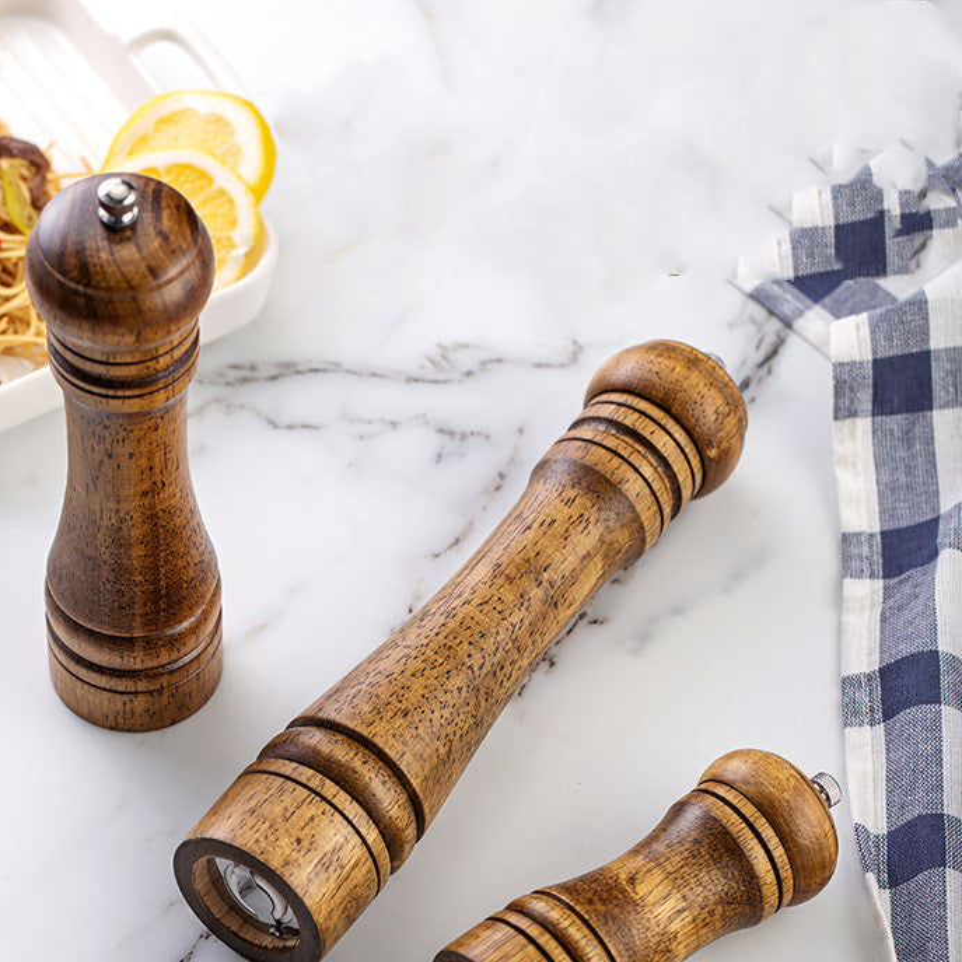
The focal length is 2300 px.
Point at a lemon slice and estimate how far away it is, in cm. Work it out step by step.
Position in the image: (199, 132)
Opposite edges: (123, 125), (272, 143)
Span in the image = sqrt((272 - 123)^2 + (143 - 125)^2) = 150 px
True span ≈ 5.9 cm
Distance = focal length * true span / span in the image = 2300 * 5.9 / 150 = 90.5 cm
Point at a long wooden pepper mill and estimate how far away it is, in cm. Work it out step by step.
Position in the image: (455, 667)
Opposite edges: (220, 936), (719, 364)
Span in the image = sqrt((719 - 220)^2 + (936 - 364)^2) = 759 px
True span ≈ 24.8 cm
Distance = focal length * true span / span in the image = 2300 * 24.8 / 759 = 75.2 cm
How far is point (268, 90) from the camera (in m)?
1.003
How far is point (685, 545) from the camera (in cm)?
87.7
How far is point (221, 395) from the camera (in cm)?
90.5
